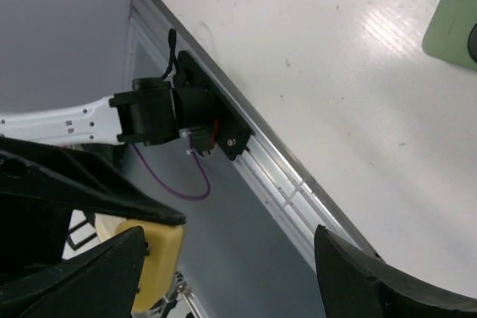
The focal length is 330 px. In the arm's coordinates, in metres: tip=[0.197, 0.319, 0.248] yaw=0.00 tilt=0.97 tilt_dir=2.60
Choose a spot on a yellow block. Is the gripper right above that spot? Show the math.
Yellow block: at (164, 238)
Where the gripper would land: (450, 137)
Error right in the image: about -0.020 m
Error up in the image: about -0.005 m
Image right, in the arm's axes = (cos(yaw), sin(yaw)) = (cos(0.00), sin(0.00)) = (1.000, 0.000)
Image up, in the arm's axes = (-sin(yaw), cos(yaw)) = (0.000, 1.000)
Move = error right * image right + error up * image up = -0.020 * (1.000, 0.000) + (-0.005) * (0.000, 1.000) = (-0.020, -0.005) m
Target = tip + move = (0.197, 0.319) + (-0.020, -0.005) = (0.177, 0.314) m
Length of the move = sqrt((-0.020)^2 + (-0.005)^2) = 0.021 m
Lined up (within 0.02 m)? 0.021 >= 0.02, so no
